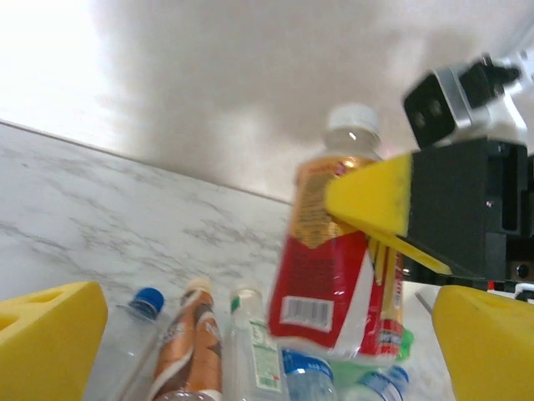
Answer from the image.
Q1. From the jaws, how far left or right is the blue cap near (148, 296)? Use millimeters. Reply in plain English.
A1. The arm's lateral step to align the jaws with the blue cap near (148, 296) is 121mm left.

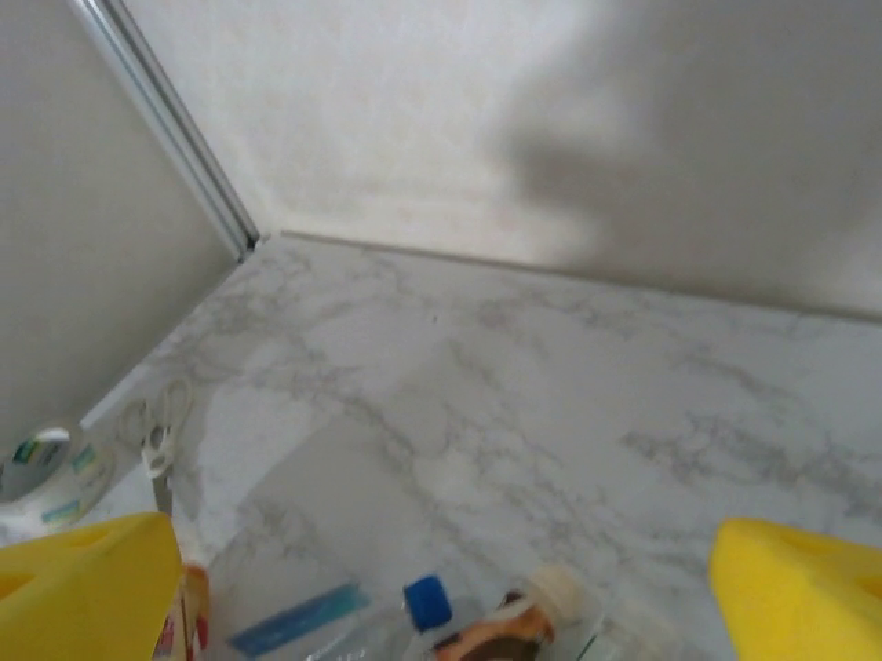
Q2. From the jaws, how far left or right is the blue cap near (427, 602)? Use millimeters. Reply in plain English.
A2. The arm's lateral step to align the jaws with the blue cap near (427, 602) is 10mm left.

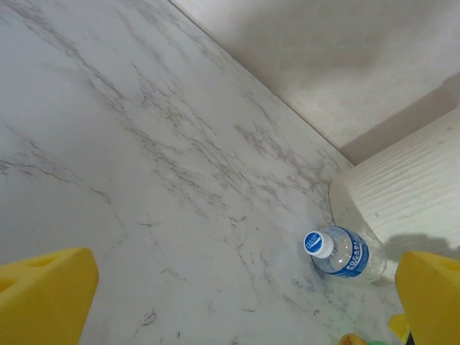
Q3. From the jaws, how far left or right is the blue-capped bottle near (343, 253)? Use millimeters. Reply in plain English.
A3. The arm's lateral step to align the jaws with the blue-capped bottle near (343, 253) is 121mm right.

